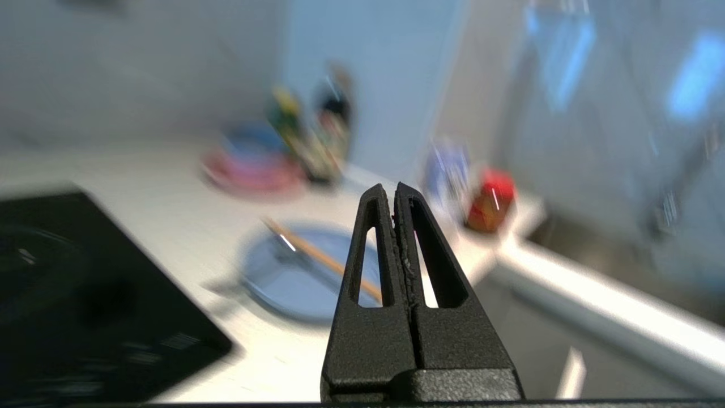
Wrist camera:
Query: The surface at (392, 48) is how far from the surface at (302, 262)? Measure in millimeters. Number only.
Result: 422
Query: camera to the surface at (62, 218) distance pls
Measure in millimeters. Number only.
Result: 470
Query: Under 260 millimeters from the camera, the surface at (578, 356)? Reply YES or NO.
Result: NO
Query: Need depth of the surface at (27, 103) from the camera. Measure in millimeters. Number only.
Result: 539
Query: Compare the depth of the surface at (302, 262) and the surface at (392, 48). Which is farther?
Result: surface at (392, 48)
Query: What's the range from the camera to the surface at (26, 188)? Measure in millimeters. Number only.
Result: 521
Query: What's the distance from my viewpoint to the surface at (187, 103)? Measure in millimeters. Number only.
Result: 714
